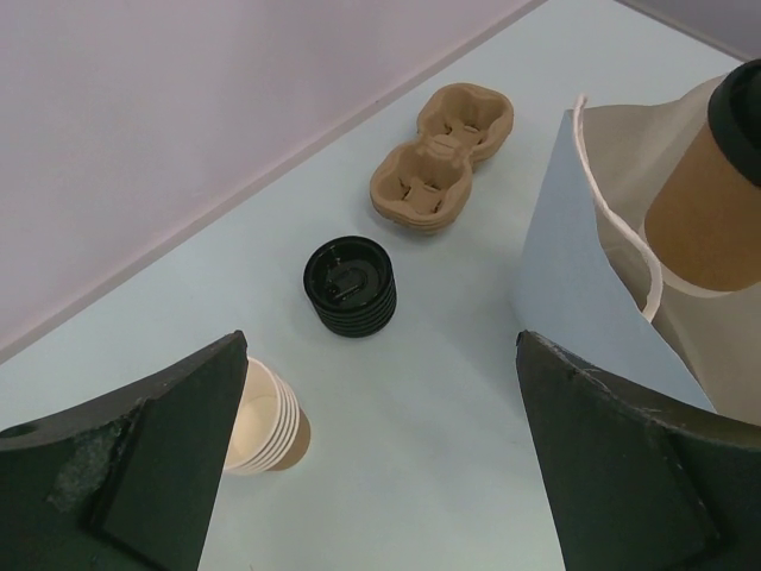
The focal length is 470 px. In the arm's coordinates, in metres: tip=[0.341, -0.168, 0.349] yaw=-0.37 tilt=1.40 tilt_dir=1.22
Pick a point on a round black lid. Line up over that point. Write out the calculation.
Round black lid: at (735, 100)
Going straight down, the gripper lands at: (431, 479)
Gap right in the image ~ 0.148 m
Gap up in the image ~ 0.102 m
Image right, in the arm's axes = (cos(yaw), sin(yaw)) = (cos(-0.37), sin(-0.37)) = (0.932, -0.362)
Image up, in the arm's axes = (-sin(yaw), cos(yaw)) = (0.362, 0.932)
Move = gap right * image right + gap up * image up = 0.148 * (0.932, -0.362) + 0.102 * (0.362, 0.932) = (0.175, 0.041) m
Target = tip + move = (0.341, -0.168) + (0.175, 0.041) = (0.516, -0.127) m
Distance to move = sqrt(0.175**2 + 0.041**2) = 0.180 m
Lined up to begin with (within 0.02 m)? 0.180 >= 0.02, so no
